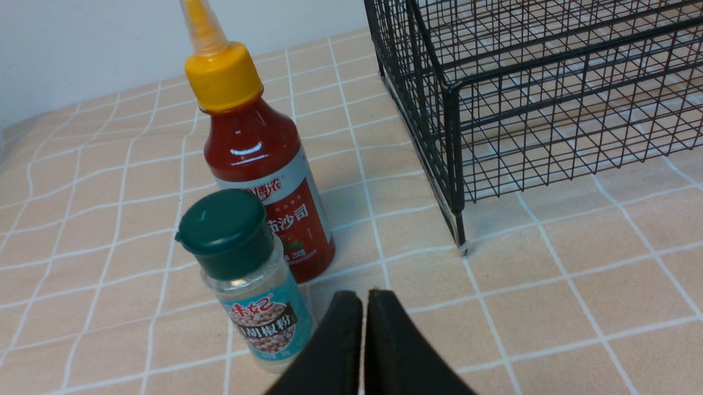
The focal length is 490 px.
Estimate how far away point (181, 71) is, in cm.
54.0
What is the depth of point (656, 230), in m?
0.277
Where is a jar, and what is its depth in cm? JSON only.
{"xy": [250, 280], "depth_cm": 20.9}
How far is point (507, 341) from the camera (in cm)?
24.6
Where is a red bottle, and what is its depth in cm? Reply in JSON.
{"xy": [257, 159], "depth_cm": 23.9}
